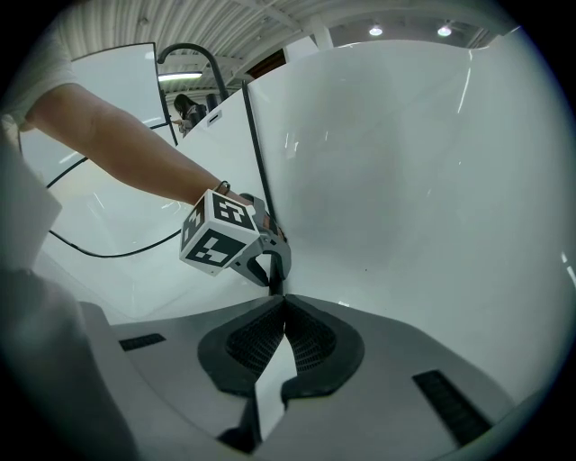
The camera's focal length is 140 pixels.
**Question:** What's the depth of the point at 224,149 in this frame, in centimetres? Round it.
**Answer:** 40 centimetres

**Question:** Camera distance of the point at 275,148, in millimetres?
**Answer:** 300 millimetres

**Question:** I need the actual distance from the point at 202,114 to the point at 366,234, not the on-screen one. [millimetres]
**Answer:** 770 millimetres

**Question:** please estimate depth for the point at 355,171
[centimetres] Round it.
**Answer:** 22 centimetres

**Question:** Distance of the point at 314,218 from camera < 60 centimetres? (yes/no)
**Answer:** Yes

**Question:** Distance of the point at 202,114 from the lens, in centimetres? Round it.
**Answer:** 45 centimetres

